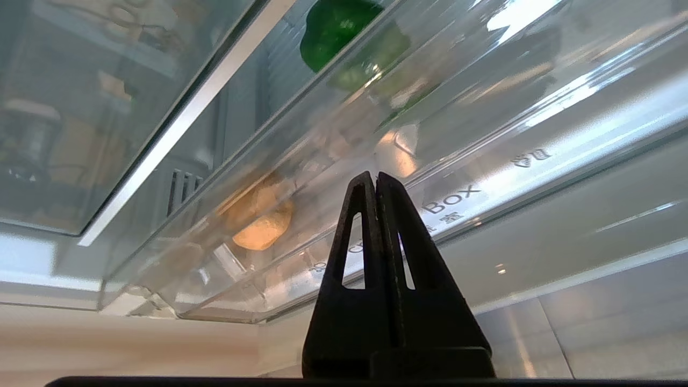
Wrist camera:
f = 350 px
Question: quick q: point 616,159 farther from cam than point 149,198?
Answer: no

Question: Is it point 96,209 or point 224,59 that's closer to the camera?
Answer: point 224,59

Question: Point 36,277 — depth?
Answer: 291 mm

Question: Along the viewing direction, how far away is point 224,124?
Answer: 422 mm

